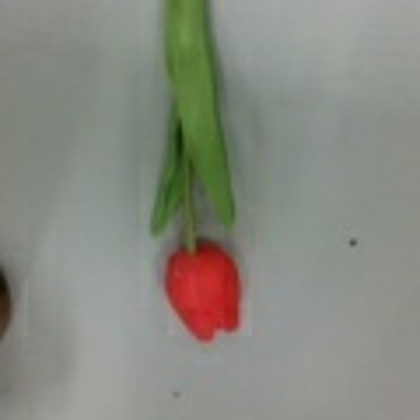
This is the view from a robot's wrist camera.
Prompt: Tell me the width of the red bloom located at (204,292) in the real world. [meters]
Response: 0.031m

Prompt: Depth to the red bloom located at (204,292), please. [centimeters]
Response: 22.8cm

